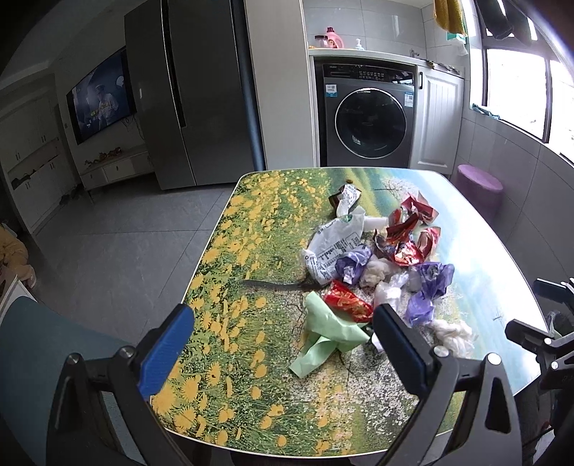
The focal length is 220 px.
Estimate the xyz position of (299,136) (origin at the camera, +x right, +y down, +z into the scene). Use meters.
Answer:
(0.091, -0.642, 1.242)

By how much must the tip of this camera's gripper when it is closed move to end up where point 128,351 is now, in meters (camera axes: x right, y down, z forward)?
(-0.058, 0.006, -0.071)

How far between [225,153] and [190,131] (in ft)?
1.034

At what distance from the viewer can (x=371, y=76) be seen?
3.171 ft

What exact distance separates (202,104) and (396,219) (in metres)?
1.416

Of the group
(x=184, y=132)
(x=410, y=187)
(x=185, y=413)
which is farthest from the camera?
(x=184, y=132)

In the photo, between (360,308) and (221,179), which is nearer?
(360,308)

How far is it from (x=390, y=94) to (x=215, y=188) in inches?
56.02

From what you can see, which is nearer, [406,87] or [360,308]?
[360,308]

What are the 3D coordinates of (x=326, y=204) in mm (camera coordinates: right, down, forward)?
(84, -73, 427)

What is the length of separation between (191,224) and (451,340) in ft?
4.497

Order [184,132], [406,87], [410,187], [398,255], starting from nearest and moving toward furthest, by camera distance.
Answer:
1. [398,255]
2. [410,187]
3. [406,87]
4. [184,132]

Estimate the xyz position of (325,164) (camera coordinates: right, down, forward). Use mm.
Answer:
(294, -542, 1466)

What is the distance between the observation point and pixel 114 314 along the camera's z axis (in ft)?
2.688

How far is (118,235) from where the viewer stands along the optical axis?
4.351 ft

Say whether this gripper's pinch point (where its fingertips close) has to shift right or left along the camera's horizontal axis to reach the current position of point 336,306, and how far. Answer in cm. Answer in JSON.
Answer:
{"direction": "right", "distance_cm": 5.9}

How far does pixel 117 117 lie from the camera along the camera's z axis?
1.656m

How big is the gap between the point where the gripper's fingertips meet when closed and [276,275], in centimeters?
17.3

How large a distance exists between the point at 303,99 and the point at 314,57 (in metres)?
0.315

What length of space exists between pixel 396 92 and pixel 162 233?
173.2 cm

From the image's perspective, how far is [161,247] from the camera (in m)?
1.159

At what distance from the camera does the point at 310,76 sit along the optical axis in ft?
3.305

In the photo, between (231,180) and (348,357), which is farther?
(231,180)

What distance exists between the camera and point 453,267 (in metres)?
0.205

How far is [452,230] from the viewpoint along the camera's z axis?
328mm

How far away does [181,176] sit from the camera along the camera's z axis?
1.575 m

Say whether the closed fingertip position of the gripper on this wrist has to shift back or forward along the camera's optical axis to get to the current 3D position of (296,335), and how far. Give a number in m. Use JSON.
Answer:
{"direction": "forward", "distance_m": 0.100}
